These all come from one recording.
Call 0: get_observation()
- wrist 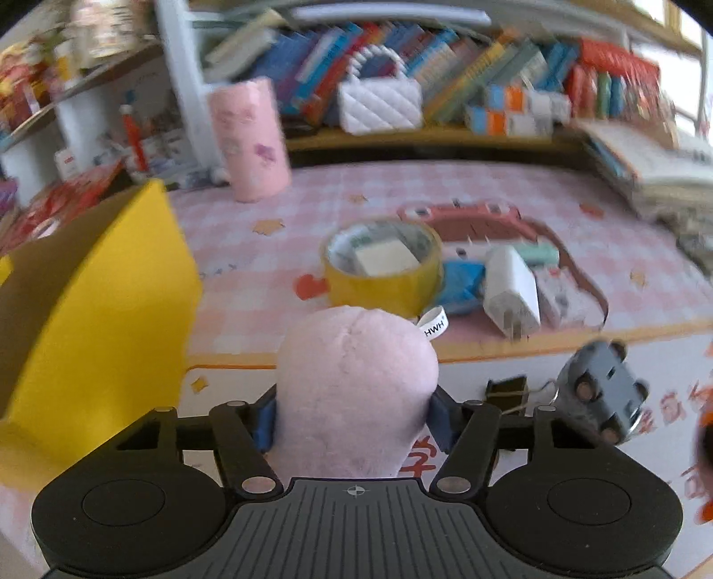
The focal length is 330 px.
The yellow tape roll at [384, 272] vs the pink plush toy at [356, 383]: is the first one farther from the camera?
Yes
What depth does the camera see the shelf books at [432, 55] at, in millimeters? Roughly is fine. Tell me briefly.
410 millimeters or so.
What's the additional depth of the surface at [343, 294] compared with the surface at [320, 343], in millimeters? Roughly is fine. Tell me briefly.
by 114 millimeters
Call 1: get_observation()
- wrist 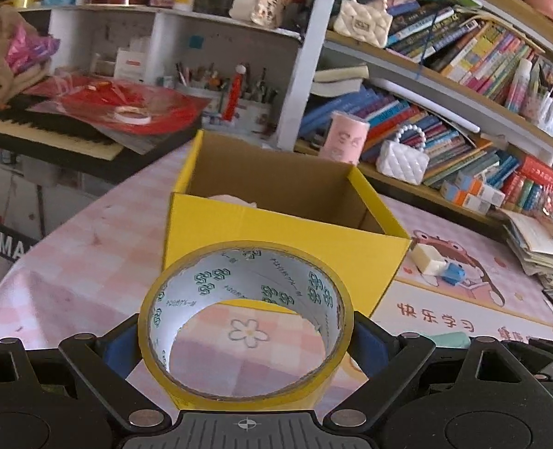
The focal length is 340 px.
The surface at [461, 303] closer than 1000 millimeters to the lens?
Yes
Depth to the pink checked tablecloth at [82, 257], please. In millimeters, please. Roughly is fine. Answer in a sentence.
The camera is 342 millimeters from the pink checked tablecloth at [82, 257].
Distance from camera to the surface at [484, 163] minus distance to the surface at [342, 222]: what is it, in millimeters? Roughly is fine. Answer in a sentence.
My estimate is 307 millimeters.
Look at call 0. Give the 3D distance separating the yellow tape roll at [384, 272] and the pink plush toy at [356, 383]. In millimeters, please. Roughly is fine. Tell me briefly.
Around 134 millimeters, point to point.
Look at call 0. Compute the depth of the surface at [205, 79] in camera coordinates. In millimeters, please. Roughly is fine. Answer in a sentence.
That's 406 millimeters.
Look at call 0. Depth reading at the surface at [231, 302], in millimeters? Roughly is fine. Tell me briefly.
Around 274 millimeters.
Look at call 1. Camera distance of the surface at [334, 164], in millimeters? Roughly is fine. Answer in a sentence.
It's about 502 millimeters away.
